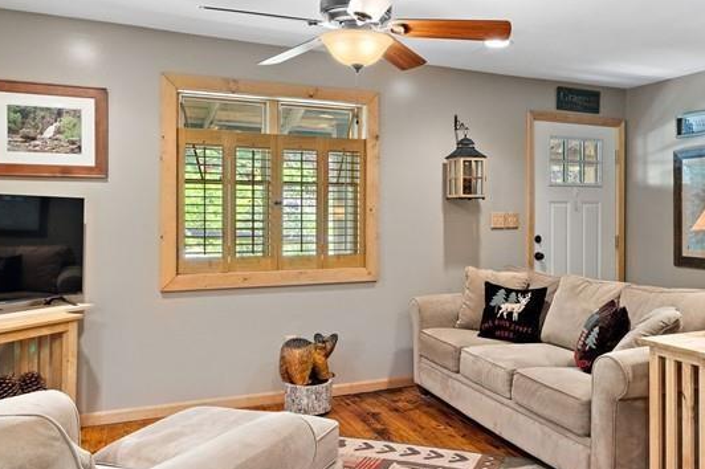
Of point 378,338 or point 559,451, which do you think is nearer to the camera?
point 559,451

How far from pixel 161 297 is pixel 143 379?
0.52m

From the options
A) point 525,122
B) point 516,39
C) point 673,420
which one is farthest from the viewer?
point 525,122

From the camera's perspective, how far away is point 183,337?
14.1 feet

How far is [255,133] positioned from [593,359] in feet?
8.68

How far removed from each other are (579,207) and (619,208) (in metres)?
0.44

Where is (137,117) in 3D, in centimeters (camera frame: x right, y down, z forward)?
(-132, -74, 419)

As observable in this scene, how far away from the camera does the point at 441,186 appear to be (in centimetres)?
492

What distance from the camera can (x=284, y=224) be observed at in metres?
4.54

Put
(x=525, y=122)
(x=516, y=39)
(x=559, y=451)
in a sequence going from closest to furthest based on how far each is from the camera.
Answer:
(x=559, y=451)
(x=516, y=39)
(x=525, y=122)

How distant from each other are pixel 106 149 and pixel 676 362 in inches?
134

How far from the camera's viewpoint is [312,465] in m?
2.25

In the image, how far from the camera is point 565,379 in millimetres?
3017

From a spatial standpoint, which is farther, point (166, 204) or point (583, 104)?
point (583, 104)

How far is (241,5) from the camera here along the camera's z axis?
3722mm

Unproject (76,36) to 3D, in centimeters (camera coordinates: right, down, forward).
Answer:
(-164, -120, 406)

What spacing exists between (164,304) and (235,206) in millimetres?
764

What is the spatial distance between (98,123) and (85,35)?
1.77 ft

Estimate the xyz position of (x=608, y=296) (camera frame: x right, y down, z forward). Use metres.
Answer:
(1.45, 0.34, 3.48)

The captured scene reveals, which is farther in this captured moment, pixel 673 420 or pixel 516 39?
pixel 516 39

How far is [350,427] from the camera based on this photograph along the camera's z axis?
395 centimetres

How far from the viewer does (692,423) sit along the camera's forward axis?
2347 millimetres

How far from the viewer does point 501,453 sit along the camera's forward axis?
3.44 m
